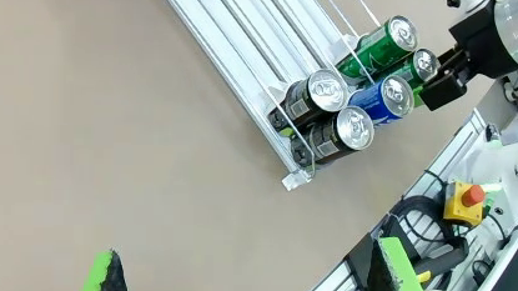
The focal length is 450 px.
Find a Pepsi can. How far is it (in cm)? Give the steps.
Position in the image: (386, 100)
Opposite edges: (374, 85), (392, 120)
Apparent size = sqrt((392 - 374)^2 + (120 - 85)^2) = 39 px
Physical size: about 4.6 cm
Distance from the camera = focal length * physical size / apparent size = 450 * 4.6 / 39 = 53.1 cm
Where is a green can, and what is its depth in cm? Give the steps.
Position in the image: (383, 46)
Opposite edges: (368, 34), (389, 67)
Apparent size = sqrt((389 - 368)^2 + (67 - 34)^2) = 39 px
Physical size: about 5.2 cm
Distance from the camera = focal length * physical size / apparent size = 450 * 5.2 / 39 = 60.0 cm
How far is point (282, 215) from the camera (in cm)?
57.9
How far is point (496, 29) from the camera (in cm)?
40.0
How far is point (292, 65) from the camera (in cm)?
63.3
